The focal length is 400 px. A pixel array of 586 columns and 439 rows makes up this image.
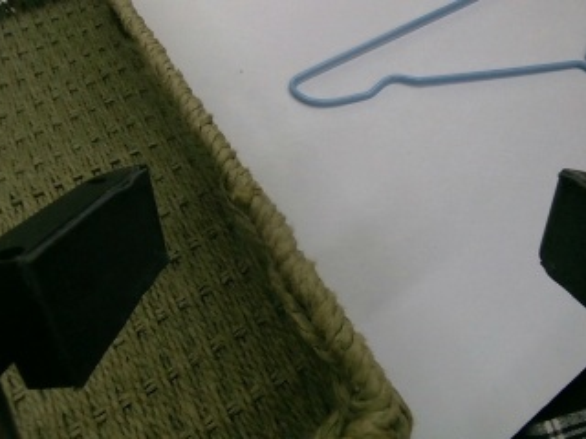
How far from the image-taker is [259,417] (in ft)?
0.569

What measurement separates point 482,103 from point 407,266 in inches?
5.35

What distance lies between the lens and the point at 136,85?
275 millimetres

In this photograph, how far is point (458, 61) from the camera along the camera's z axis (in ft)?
0.918

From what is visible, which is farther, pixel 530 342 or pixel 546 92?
pixel 546 92

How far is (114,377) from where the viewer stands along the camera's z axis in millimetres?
185

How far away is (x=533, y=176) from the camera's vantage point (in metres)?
0.229

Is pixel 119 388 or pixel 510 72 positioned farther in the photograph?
pixel 510 72

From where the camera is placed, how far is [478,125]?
25.0 cm

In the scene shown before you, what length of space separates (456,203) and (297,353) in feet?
0.403

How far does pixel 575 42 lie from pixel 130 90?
0.329 metres

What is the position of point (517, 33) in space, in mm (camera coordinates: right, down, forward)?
(174, -145, 292)

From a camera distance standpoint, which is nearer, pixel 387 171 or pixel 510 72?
pixel 387 171

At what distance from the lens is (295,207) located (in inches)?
8.90

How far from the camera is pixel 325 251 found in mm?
212

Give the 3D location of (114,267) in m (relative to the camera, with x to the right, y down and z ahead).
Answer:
(-0.033, 0.009, 0.077)

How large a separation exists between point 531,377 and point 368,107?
18.3 cm

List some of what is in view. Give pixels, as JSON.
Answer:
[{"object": "hanger", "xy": [493, 70]}]
